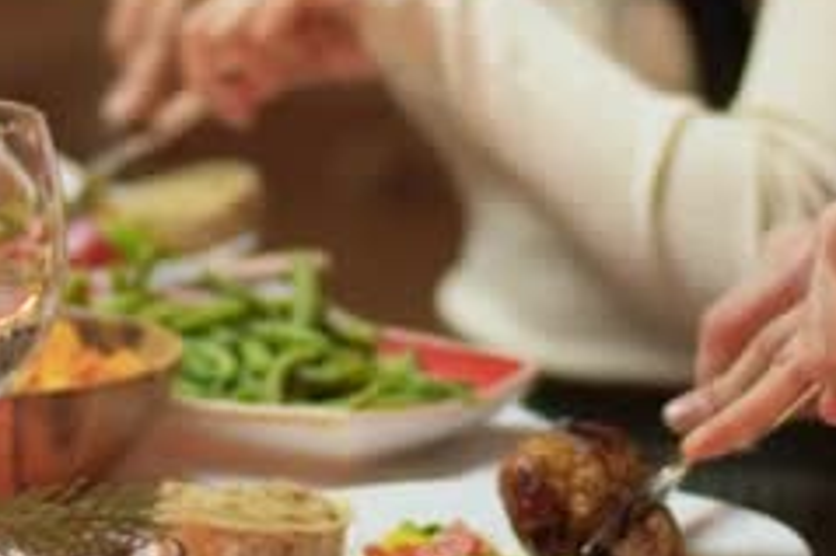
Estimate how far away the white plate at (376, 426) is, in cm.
158.0
